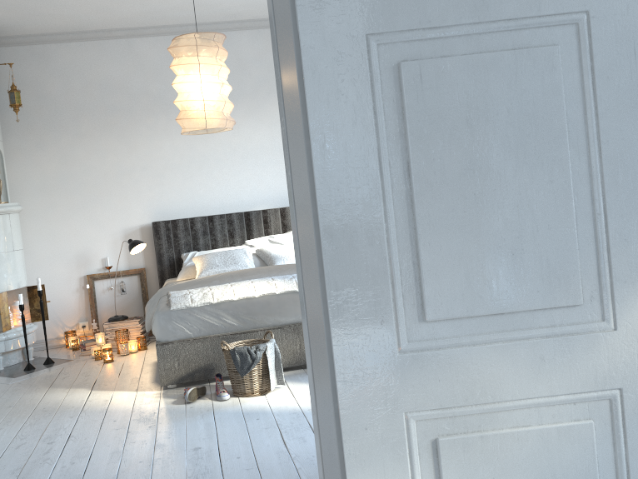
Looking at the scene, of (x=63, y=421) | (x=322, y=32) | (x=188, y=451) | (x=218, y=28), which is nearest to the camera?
(x=322, y=32)

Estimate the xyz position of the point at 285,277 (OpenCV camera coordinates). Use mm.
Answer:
(-233, 264, 5101)

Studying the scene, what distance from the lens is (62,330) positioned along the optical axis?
6.77 meters

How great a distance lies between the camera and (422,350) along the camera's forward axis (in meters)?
1.41

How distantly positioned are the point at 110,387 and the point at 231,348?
1.02m

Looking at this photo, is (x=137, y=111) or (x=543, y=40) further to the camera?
(x=137, y=111)

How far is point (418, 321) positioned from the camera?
1416 millimetres

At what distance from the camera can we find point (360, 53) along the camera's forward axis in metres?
1.37

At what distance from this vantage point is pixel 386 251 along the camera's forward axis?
4.58 ft

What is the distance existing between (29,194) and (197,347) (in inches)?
111

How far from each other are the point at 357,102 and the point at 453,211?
0.90ft

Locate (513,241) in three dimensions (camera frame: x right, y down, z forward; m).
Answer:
(0.37, 0.00, 1.40)

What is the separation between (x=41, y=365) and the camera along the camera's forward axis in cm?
603

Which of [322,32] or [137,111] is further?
[137,111]

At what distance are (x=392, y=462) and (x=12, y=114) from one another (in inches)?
241

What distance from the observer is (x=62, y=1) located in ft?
18.3

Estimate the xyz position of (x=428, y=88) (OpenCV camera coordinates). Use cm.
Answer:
(20, -28, 138)

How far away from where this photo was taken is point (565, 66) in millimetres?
1389

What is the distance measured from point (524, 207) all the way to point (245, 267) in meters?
4.87

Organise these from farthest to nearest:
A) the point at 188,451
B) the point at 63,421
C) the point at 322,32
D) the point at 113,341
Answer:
1. the point at 113,341
2. the point at 63,421
3. the point at 188,451
4. the point at 322,32

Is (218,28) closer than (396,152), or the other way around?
(396,152)

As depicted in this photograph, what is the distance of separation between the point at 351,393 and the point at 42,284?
5.90 metres

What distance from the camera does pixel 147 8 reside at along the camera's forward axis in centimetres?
605
